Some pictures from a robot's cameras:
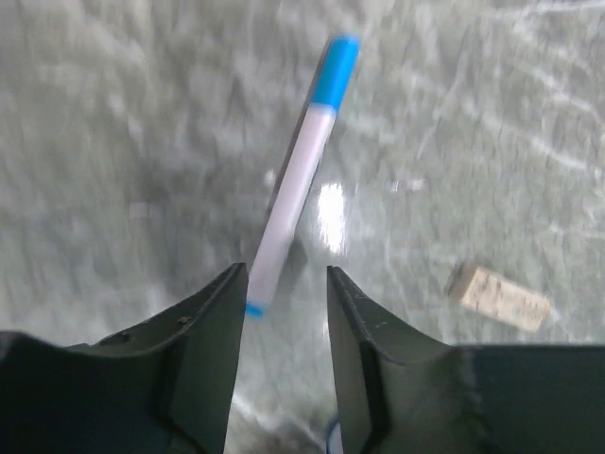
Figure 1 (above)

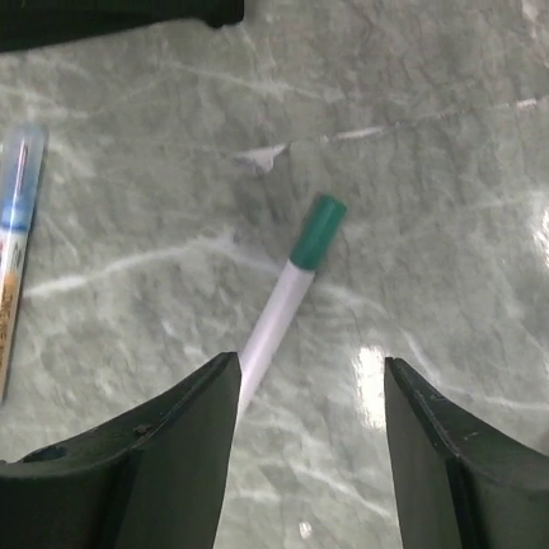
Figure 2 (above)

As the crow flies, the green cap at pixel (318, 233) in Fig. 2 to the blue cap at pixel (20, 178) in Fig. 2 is 12.9 centimeters.
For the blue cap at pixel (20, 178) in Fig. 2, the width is 1.6 centimeters.
